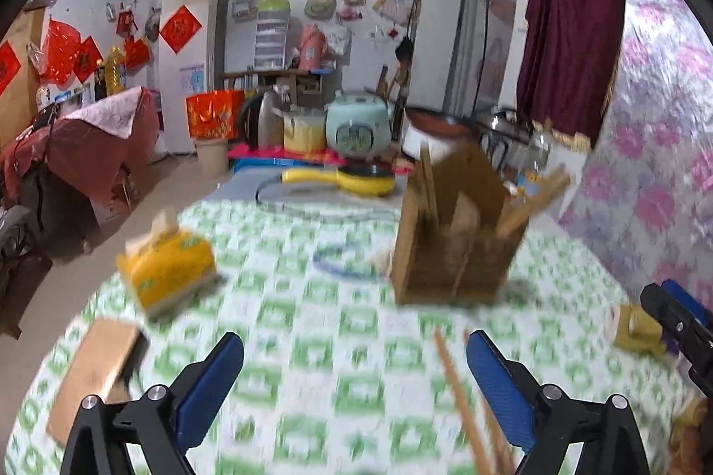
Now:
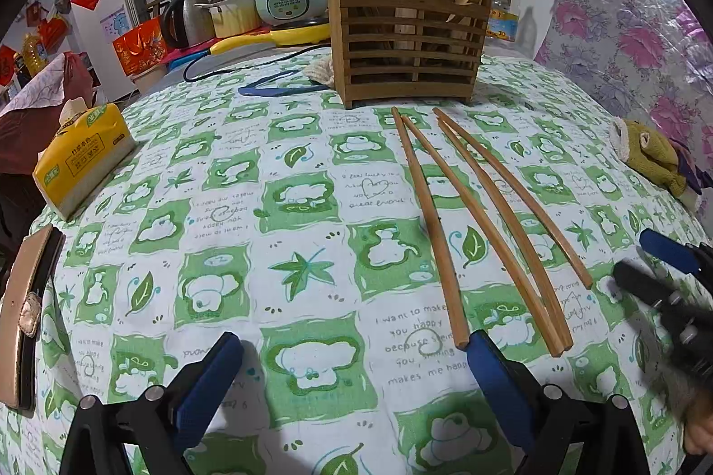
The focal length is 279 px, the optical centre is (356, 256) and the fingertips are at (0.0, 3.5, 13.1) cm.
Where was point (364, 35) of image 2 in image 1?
[425, 255]
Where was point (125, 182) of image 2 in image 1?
[214, 319]
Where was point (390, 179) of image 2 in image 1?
[420, 390]
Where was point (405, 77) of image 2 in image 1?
[446, 288]
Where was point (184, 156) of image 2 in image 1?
[270, 322]
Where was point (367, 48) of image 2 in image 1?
[424, 264]
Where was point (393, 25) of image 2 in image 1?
[447, 250]
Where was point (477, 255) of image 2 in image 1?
[462, 447]
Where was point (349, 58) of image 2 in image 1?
[410, 270]
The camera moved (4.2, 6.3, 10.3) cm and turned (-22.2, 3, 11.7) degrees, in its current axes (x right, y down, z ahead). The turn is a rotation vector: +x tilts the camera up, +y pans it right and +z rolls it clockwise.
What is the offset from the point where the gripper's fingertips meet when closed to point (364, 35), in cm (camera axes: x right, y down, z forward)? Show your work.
In image 1: (425, 255)
Lens distortion: too large to triangulate
Estimated depth ~ 17.8 cm
Right of the camera ~ 0.7 cm
Down from the camera ~ -18.5 cm
From the fingertips = (right, down, depth) - fingertips = (0.7, -18.5, 17.8) - (0.0, 3.5, 13.1) = (0.7, -22.0, 4.7) cm
Would the fingertips close on that exact spot? no
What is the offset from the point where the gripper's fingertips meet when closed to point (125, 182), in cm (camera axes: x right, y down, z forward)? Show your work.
In image 1: (214, 319)
Lens distortion: too large to triangulate
Estimated depth ~ 18.3 cm
Right of the camera ~ -21.2 cm
Down from the camera ~ -6.8 cm
From the fingertips = (right, down, depth) - fingertips = (-21.2, -6.8, 18.3) - (0.0, 3.5, 13.1) = (-21.2, -10.3, 5.2) cm
Would the fingertips close on that exact spot? no
